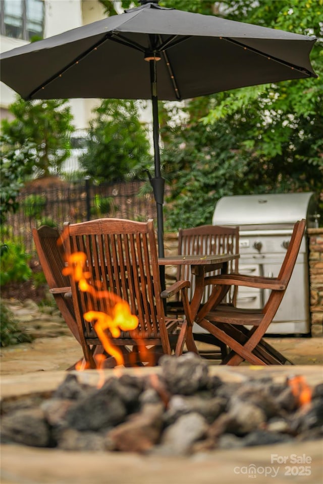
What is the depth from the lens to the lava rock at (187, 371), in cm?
149.0
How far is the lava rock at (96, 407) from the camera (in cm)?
134.1
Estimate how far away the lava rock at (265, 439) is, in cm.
123.9
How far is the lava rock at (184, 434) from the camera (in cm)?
123.8
